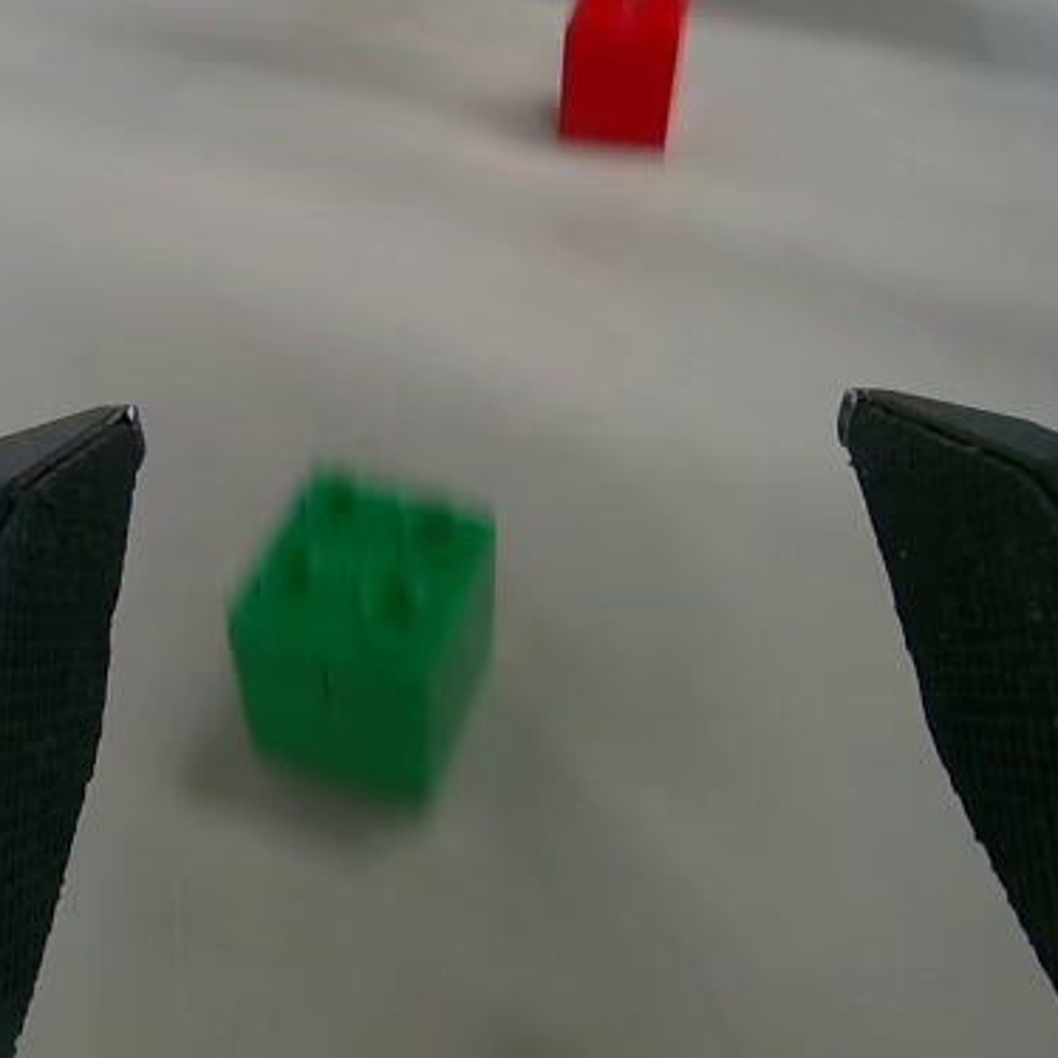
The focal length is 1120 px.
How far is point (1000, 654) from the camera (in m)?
0.077
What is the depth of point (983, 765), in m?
0.079
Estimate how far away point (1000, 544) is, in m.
0.077
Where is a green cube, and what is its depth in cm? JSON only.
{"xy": [360, 612], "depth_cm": 15.3}
